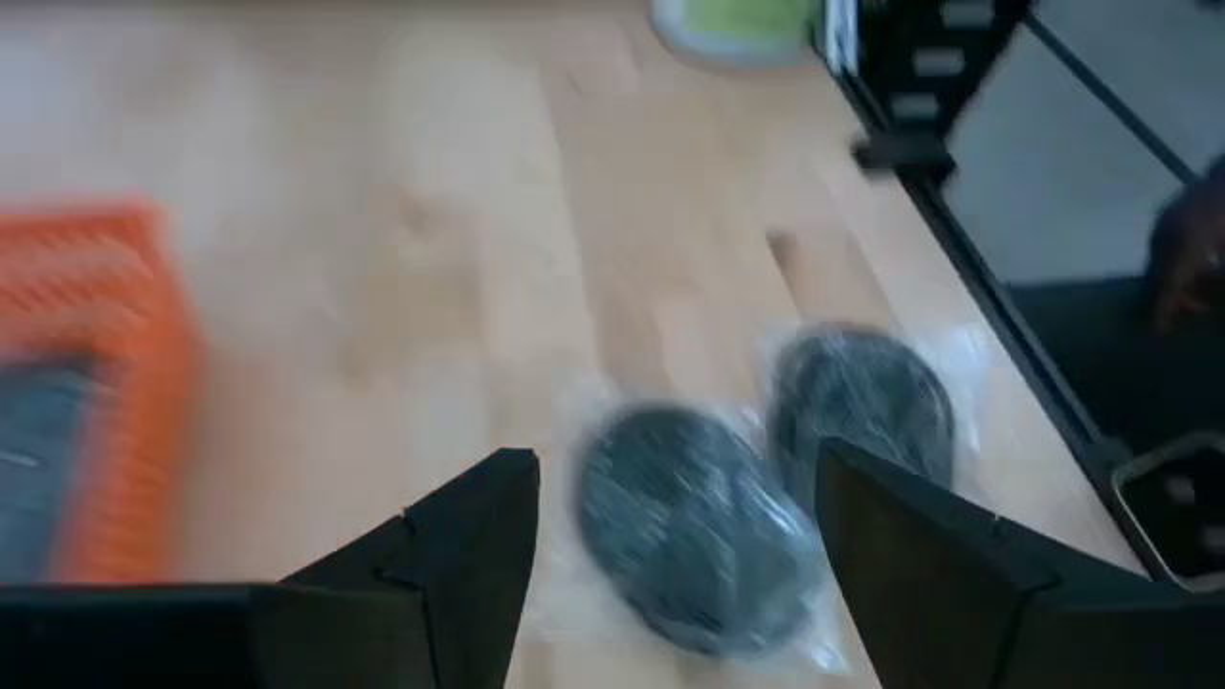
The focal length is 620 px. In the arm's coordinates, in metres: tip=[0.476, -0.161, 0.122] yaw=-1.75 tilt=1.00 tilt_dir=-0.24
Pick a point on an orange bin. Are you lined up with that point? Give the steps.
Orange bin: pixel (90, 295)
Going straight down, the gripper lands at: (616, 628)
Offset right in the image ≈ -0.203 m
Offset up in the image ≈ 0.105 m
Image right, in the arm's axes = (cos(yaw), sin(yaw)) = (cos(-1.75), sin(-1.75)) = (-0.178, -0.984)
Image up, in the arm's axes = (-sin(yaw), cos(yaw)) = (0.984, -0.178)
Move = offset right × image right + offset up × image up = -0.203 × (-0.178, -0.984) + 0.105 × (0.984, -0.178) = (0.139, 0.181) m
New position = tip + move = (0.476, -0.161) + (0.139, 0.181) = (0.615, 0.020) m
Length of the move = √(0.139² + 0.181²) = 0.228 m
Lined up (within 0.02 m)? 0.228 ≥ 0.02, so no
